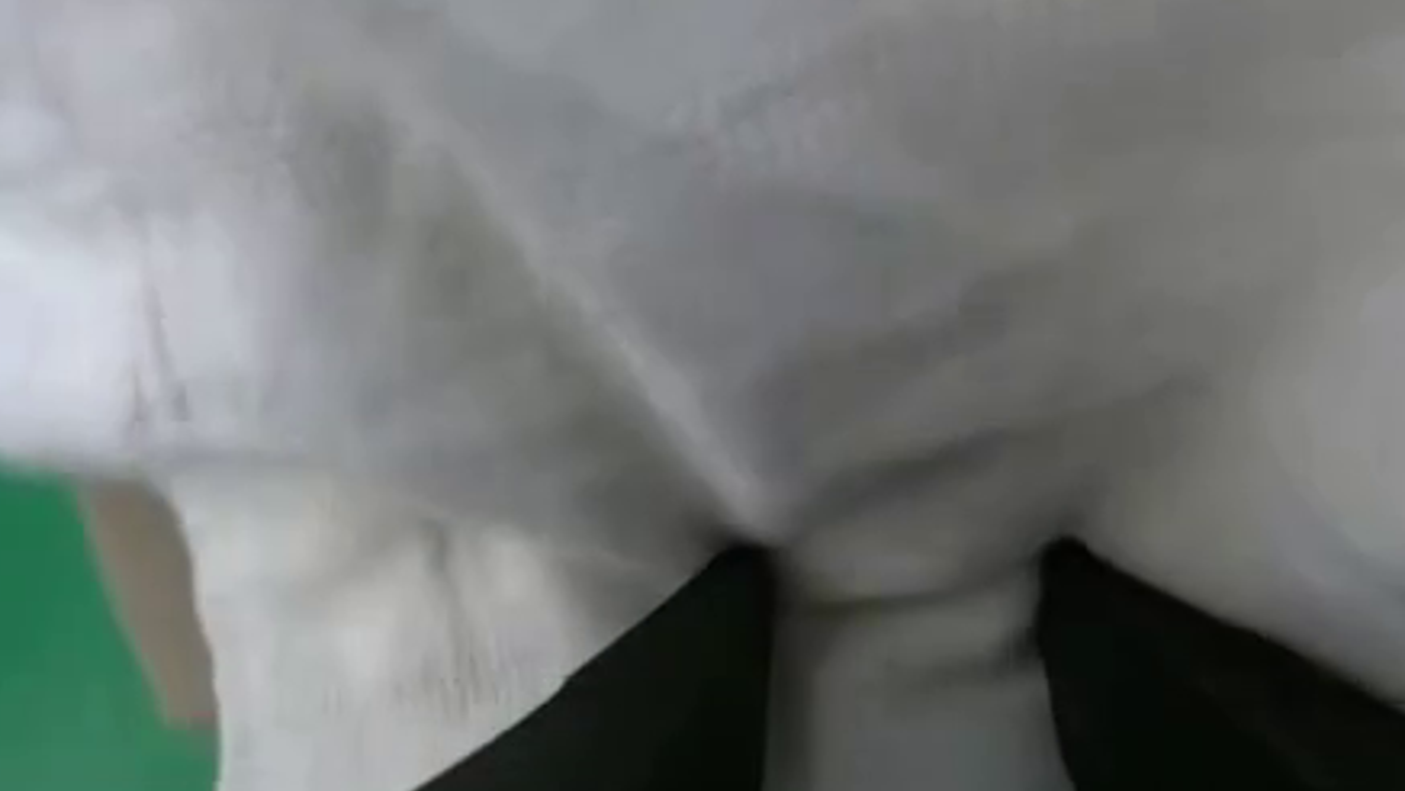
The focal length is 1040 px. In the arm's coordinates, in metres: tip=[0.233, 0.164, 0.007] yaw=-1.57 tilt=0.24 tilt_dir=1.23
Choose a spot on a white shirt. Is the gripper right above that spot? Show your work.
White shirt: at (898, 612)
Spot straight below the gripper: (899, 617)
Error right in the image ≈ 0.000 m
Error up in the image ≈ 0.001 m
Image right, in the arm's axes = (cos(yaw), sin(yaw)) = (cos(-1.57), sin(-1.57)) = (0.001, -1.000)
Image up, in the arm's axes = (-sin(yaw), cos(yaw)) = (1.000, 0.001)
Move = error right × image right + error up × image up = 0.000 × (0.001, -1.000) + 0.001 × (1.000, 0.001) = (0.001, 0.000) m
Goal = tip + move = (0.233, 0.164) + (0.001, 0.000) = (0.234, 0.164) m
Length of the move = √(0.001² + 0.000²) = 0.001 m
Lined up (within 0.02 m)? 0.001 < 0.02, so yes
